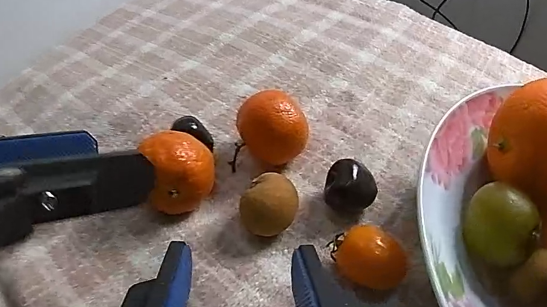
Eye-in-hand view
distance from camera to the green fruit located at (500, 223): 11 centimeters
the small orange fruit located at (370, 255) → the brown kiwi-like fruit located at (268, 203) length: 5 centimeters
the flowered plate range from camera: 14 centimeters
